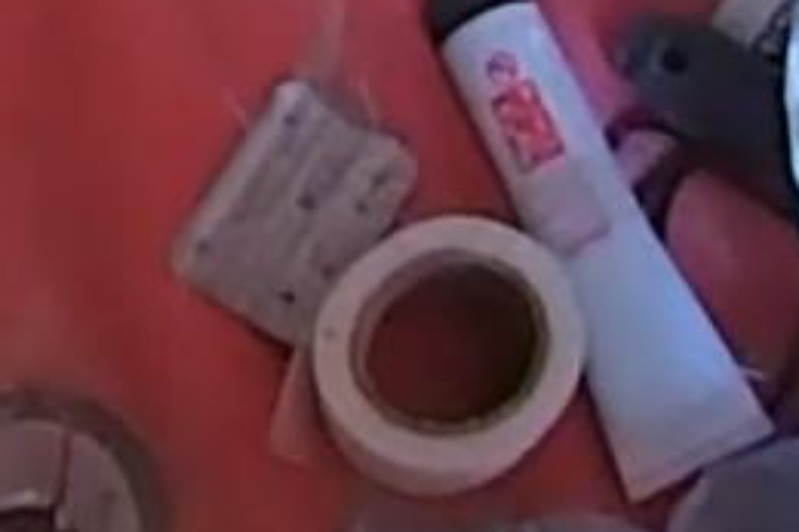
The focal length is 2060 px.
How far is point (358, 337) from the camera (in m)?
0.619
